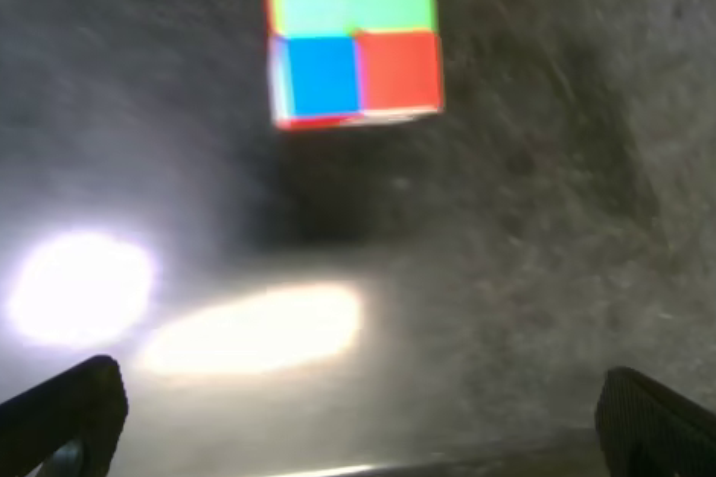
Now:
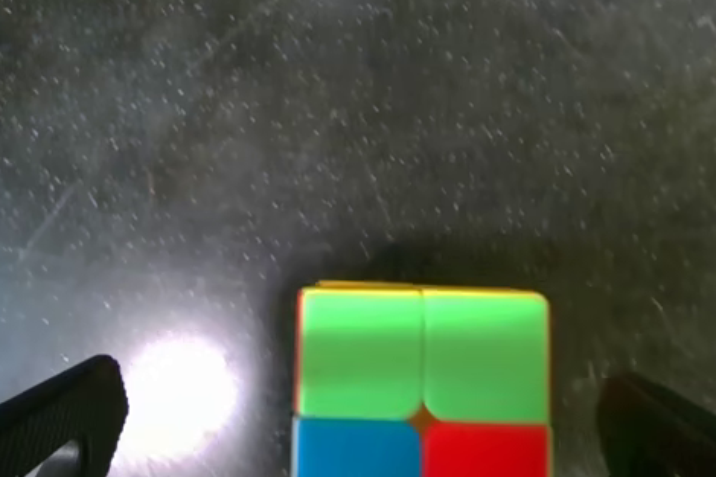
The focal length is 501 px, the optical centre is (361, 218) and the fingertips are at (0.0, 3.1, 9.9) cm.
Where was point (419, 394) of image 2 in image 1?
[354, 17]
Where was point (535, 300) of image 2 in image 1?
out of view
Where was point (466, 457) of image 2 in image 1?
[387, 54]
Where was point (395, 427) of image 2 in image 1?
[341, 40]
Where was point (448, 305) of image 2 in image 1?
out of view
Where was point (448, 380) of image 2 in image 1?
[371, 6]
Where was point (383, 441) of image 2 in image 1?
[335, 50]
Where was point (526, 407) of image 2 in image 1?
[420, 18]
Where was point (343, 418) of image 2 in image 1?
[309, 37]
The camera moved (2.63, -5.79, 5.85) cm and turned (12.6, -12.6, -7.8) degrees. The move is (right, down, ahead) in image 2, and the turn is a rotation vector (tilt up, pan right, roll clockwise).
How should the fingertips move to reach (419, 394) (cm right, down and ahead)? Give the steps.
Match in image 1: (354, 17)
Lens distortion: small
With the camera's turn undone = (354, 17) rotated by (-12.6, 12.6, 7.8) degrees = (482, 141)
Shift in y = 141 - 394 = -253 px
Pixels from centre = 141 - 218 = -77 px
Depth = (focal length · move down - pixels from centre · move ahead) / shift = (501 · (-5.79) - (-77) · 5.85) / (-253) = (-2900.79 - (-450.45)) / (-253) = -2450.34 / (-253) = 9.7 cm
Right of the camera = (x - centre x) · depth / focal length = (419 - 361) · 9.7 / 501 = 1.1 cm
Down from the camera = (y - centre y) · depth / focal length = (394 - 218) · 9.7 / 501 = 3.4 cm
Offset = (right, down, depth) - fingertips = (1.1, 3.4, 9.7) - (0.0, 3.1, 9.9) = (1.1, 0.3, -0.2) cm
Would the fingertips close on that exact spot? yes
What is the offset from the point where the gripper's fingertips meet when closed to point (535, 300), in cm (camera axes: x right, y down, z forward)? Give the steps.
Match in image 1: out of view, so can't triangulate
Depth ≈ 9.8 cm
Right of the camera = (x - centre x) · depth / focal length = (535 - 361) · 9.8 / 501 = 3.4 cm
Down from the camera = (y - centre y) · depth / focal length = (300 - 218) · 9.8 / 501 = 1.6 cm
Offset = (right, down, depth) - fingertips = (3.4, 1.6, 9.8) - (0.0, 3.1, 9.9) = (3.4, -1.5, -0.1) cm
Would the fingertips close on that exact spot? maybe
